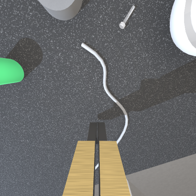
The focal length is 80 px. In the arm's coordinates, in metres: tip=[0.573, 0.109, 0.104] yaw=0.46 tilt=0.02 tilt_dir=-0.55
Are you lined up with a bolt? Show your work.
Bolt: pixel (126, 17)
Going straight down, the gripper lands at: (97, 120)
Offset right in the image ≈ 0.038 m
Offset up in the image ≈ 0.161 m
Image right, in the arm's axes = (cos(yaw), sin(yaw)) = (cos(0.46), sin(0.46)) = (0.896, 0.444)
Image up, in the arm's axes = (-sin(yaw), cos(yaw)) = (-0.444, 0.896)
Move = offset right × image right + offset up × image up = 0.038 × (0.896, 0.444) + 0.161 × (-0.444, 0.896) = (-0.037, 0.161) m
Target = tip + move = (0.573, 0.109) + (-0.037, 0.161) = (0.536, 0.270) m
Distance to move = √((-0.037)² + 0.161²) = 0.165 m
Lined up (within 0.02 m)? 0.165 ≥ 0.02, so no
